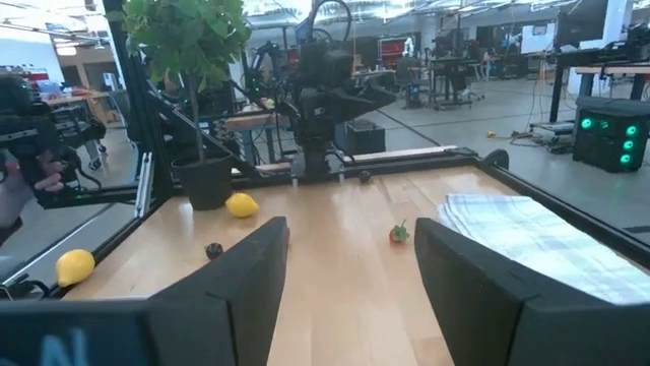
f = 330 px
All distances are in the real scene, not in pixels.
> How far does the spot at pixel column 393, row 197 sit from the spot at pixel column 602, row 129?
3272mm.
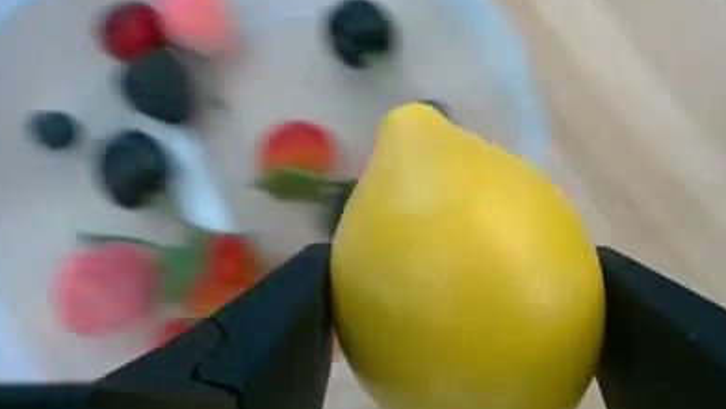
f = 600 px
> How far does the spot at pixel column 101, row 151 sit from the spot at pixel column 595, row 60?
179mm.
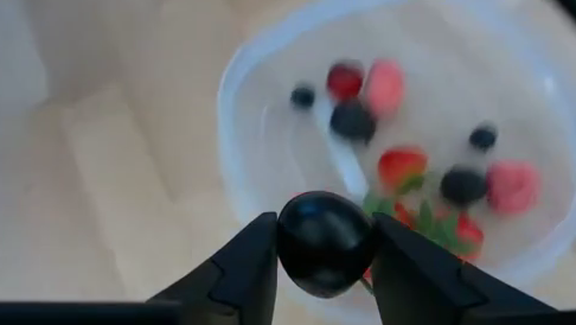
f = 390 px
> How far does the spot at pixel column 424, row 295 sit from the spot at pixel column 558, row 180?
202mm.
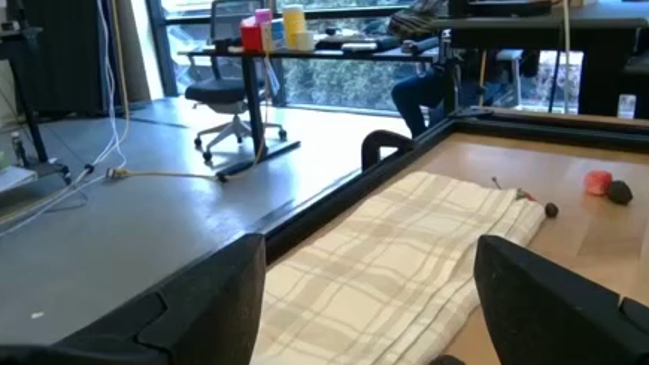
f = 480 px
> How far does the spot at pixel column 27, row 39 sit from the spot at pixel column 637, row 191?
3405mm.
